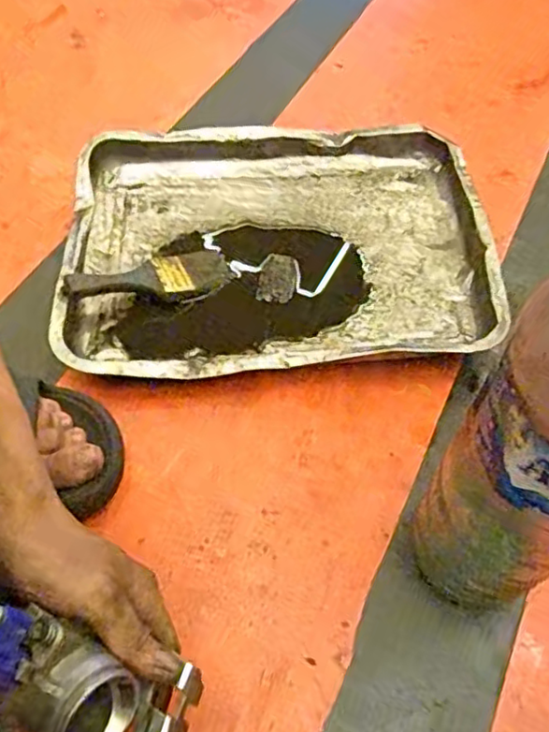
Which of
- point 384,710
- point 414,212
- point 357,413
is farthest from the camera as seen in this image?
point 414,212

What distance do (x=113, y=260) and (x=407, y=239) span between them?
0.288 metres

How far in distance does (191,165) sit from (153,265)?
146mm

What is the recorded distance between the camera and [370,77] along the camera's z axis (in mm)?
847

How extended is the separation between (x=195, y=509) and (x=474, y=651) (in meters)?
0.216

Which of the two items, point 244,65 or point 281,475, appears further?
point 244,65

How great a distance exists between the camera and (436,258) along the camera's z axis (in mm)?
606

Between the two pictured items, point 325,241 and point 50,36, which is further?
point 50,36

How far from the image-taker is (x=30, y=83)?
787 mm

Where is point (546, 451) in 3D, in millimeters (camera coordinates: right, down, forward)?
(111, 35, 260)

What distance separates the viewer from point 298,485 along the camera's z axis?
49.4 centimetres

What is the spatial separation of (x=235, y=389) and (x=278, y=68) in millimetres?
694

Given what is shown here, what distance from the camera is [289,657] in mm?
427

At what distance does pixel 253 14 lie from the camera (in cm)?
88.1

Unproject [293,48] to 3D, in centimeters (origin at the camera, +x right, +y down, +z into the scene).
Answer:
(3.0, -50.8, 101.1)

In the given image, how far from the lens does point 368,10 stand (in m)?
0.898

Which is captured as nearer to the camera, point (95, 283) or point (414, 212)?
point (95, 283)

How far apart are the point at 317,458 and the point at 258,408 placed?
0.067 metres

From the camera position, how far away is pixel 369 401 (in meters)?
0.530

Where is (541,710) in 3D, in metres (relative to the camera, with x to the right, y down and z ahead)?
(0.170, 0.218, 0.409)

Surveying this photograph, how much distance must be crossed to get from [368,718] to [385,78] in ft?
2.459

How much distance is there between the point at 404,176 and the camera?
2.182 feet

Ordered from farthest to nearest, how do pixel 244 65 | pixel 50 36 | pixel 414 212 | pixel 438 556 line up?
pixel 244 65
pixel 50 36
pixel 414 212
pixel 438 556
